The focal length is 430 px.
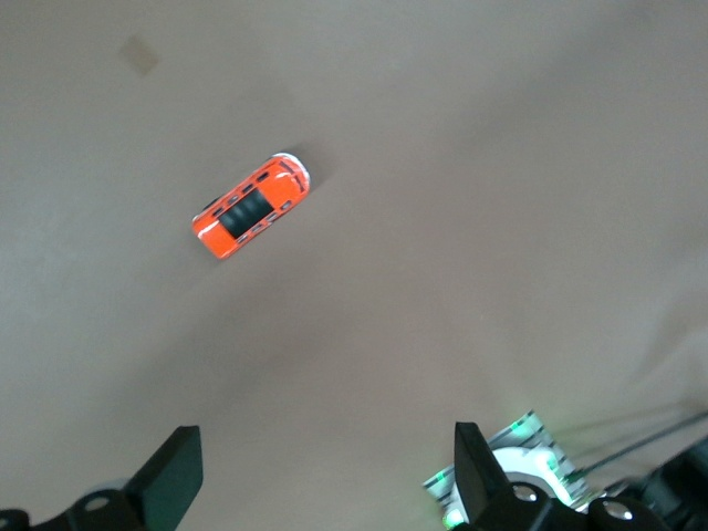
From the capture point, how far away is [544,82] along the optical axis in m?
0.455

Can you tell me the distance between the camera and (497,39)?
434mm

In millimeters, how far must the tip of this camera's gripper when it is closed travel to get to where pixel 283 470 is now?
468

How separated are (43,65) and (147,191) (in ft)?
0.445

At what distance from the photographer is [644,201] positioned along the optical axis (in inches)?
20.46

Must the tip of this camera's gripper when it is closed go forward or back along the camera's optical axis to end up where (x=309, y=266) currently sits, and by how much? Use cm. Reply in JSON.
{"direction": "forward", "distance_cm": 32.3}

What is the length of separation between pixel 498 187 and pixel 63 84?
44.8 centimetres

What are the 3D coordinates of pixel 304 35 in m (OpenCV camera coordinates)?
(-0.051, -0.225, 0.408)

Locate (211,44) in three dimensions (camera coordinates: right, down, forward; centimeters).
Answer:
(-13.7, -21.2, 39.9)

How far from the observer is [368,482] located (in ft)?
1.988

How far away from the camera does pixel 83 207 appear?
16.90 inches

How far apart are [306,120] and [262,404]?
34.3cm

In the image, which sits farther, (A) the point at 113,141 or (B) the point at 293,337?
(B) the point at 293,337

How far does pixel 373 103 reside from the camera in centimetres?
43.8

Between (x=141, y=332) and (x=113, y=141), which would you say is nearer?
(x=113, y=141)

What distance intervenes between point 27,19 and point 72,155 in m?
0.115

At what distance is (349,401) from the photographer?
0.552 meters

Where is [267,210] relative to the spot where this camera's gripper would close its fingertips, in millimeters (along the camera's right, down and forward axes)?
(-74, -118, 236)

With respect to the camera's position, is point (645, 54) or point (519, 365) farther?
point (519, 365)

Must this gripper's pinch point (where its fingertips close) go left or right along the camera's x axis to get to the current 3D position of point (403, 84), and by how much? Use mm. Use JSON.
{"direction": "right", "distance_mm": 57}

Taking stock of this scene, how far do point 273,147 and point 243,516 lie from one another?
495mm

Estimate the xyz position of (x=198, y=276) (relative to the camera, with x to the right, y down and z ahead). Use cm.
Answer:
(-17.5, 0.6, 47.1)

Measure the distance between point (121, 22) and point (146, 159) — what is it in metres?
0.120

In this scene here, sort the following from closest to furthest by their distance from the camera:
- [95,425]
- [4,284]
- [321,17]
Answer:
[321,17]
[4,284]
[95,425]

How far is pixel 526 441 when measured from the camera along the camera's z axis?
61.8 centimetres

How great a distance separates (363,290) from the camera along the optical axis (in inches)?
19.87

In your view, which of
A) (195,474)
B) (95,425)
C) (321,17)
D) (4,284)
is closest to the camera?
(195,474)
